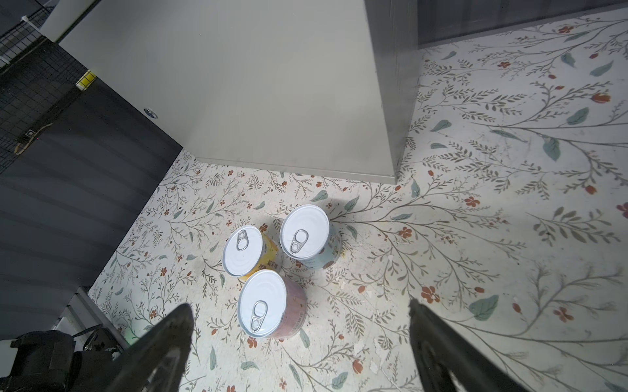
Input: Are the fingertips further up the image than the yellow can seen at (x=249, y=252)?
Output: No.
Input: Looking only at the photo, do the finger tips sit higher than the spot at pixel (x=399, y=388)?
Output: Yes.
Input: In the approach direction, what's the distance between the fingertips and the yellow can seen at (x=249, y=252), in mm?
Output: The yellow can seen at (x=249, y=252): 194 mm.
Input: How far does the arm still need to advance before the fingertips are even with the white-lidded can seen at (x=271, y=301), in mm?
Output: I'd say 127 mm.
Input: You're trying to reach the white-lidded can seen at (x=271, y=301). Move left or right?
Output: Left, I think.
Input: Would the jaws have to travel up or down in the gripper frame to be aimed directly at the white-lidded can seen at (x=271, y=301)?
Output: Go down.
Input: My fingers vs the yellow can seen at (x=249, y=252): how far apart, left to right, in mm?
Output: About 76 mm to the left.
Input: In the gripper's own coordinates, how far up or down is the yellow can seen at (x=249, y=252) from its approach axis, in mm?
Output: Go 136 mm down.
